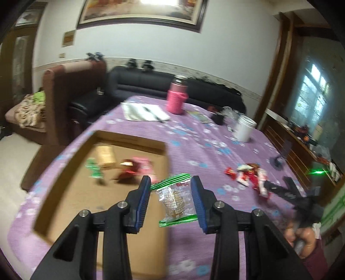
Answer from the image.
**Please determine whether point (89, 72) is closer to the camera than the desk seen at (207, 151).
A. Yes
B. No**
B.

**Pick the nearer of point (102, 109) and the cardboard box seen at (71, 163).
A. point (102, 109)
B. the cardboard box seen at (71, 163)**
B.

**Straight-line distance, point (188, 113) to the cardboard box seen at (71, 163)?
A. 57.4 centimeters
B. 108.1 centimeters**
A.

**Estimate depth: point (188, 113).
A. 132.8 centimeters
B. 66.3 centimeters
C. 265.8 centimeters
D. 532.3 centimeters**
B.

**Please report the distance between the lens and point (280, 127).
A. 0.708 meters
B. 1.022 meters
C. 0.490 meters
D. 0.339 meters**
B.

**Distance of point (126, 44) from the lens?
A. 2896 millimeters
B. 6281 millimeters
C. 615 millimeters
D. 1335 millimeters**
D.

